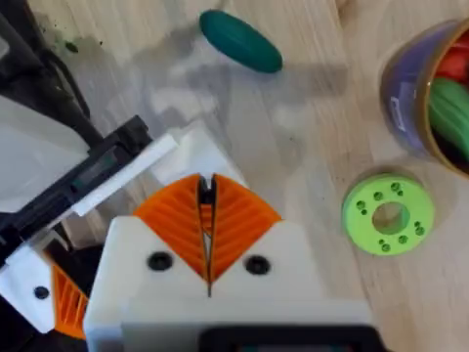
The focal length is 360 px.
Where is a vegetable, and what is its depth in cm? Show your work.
Position in the image: (239, 41)
Edges: (199, 17), (282, 66)
Apparent span = √((282 - 199)² + (66 - 17)²) = 96 px
Actual span ≈ 9.0 cm
Distance from the camera = focal length · actual span / apparent span = 360 · 9.0 / 96 = 33.8 cm
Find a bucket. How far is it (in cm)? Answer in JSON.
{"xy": [444, 93], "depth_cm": 28.2}
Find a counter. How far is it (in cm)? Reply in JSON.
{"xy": [303, 127], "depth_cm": 37.4}
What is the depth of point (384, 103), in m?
0.349
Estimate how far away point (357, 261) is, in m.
0.409
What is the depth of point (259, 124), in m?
0.377
